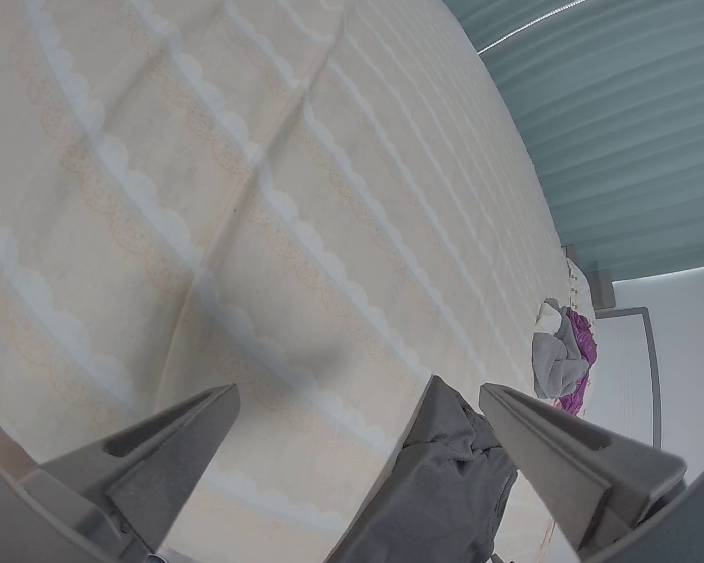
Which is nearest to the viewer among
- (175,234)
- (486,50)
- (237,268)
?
(175,234)

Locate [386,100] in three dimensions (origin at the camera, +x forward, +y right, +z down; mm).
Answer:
(269, 40, -215)

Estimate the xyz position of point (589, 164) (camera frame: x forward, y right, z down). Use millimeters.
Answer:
(1029, 1298, -618)

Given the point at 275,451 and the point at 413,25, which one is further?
the point at 413,25

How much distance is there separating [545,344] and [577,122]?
1267mm

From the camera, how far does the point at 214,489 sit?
0.387 feet

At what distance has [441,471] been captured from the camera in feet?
0.724

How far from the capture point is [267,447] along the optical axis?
0.144m

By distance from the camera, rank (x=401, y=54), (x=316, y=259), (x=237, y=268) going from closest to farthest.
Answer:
1. (x=237, y=268)
2. (x=316, y=259)
3. (x=401, y=54)

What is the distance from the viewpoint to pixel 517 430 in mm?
66

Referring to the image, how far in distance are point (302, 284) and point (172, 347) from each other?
0.089m

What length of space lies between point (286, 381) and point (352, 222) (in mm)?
130

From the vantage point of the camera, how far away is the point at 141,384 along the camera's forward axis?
0.106m

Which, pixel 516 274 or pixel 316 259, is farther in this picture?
pixel 516 274

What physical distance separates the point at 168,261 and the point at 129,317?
1.39 inches

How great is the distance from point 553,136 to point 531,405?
1633 millimetres

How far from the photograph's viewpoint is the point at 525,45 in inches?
32.29

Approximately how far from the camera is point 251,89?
0.160 meters

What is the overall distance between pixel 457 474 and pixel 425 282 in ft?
0.711

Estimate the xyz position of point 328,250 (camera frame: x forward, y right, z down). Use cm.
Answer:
(19.4, -1.7, -2.3)

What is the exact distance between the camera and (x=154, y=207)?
11.9cm

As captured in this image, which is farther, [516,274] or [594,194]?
[594,194]

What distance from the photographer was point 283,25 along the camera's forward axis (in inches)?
7.12
